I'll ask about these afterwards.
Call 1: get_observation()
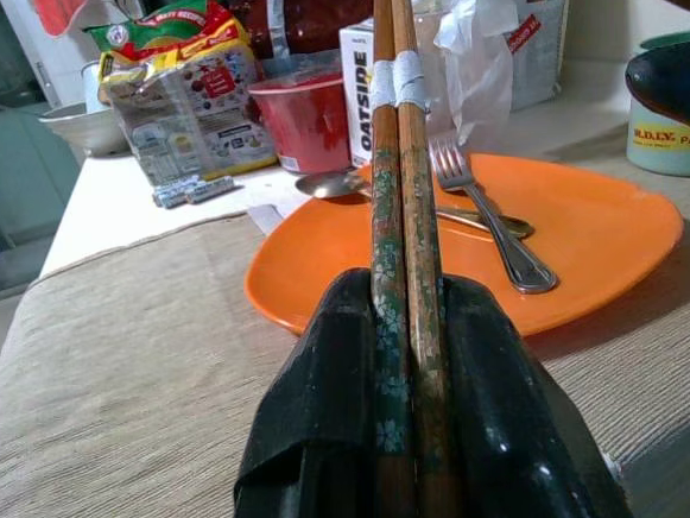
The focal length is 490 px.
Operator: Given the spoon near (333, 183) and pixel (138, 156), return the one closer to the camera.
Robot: The spoon near (333, 183), it seems.
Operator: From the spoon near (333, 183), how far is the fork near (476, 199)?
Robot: That's roughly 119 mm.
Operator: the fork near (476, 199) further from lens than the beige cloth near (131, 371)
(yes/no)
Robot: yes
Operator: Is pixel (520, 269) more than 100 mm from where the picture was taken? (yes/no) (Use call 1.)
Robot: yes
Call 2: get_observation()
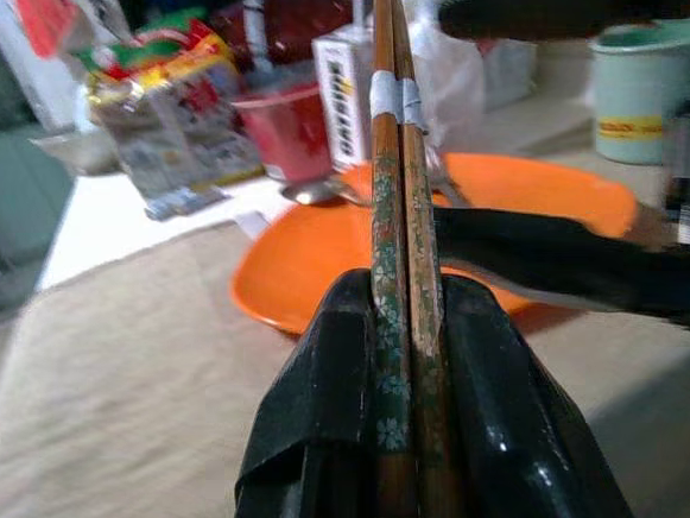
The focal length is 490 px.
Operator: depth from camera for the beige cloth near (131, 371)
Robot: It's roughly 265 mm from the lens.
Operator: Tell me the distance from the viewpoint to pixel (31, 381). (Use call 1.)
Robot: 257 mm, roughly.
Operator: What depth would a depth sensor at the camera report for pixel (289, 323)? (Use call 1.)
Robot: Looks like 228 mm.
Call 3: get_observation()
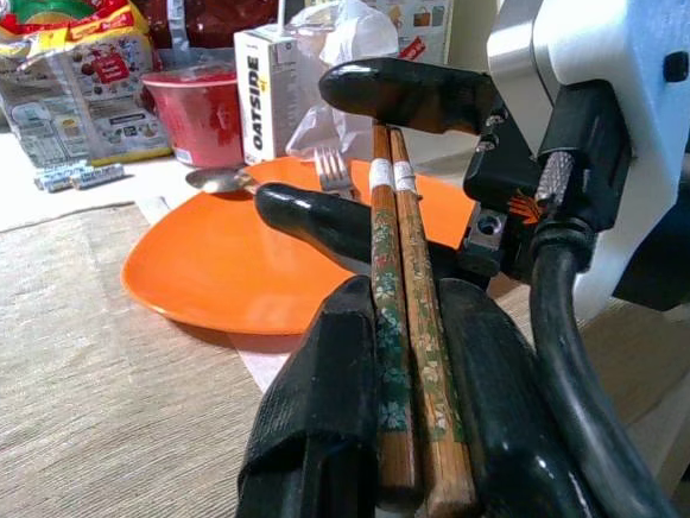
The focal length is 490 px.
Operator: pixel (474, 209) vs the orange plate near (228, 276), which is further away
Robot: The orange plate near (228, 276) is further.
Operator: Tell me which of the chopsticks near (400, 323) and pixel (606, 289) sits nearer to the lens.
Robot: The chopsticks near (400, 323), I think.
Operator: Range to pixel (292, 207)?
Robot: 163 mm, roughly.
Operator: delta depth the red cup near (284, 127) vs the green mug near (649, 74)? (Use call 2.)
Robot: The gap is 144 mm.
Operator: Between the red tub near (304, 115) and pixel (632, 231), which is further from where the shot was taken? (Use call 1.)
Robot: The red tub near (304, 115) sits farther back.
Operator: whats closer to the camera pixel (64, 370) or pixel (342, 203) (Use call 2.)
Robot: Pixel (64, 370) is nearer the lens.
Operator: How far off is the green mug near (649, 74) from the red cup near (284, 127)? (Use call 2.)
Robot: Approximately 294 mm.
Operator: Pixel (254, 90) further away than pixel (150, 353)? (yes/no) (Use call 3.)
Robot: yes
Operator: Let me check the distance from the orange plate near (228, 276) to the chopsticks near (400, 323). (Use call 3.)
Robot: Estimated: 228 mm.
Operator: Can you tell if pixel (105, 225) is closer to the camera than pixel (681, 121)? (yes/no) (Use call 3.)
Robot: no
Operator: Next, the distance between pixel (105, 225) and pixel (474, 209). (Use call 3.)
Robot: ~327 mm
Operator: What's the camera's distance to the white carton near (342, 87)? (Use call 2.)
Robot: About 404 mm.
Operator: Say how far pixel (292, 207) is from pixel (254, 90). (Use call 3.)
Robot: They're about 293 mm apart.
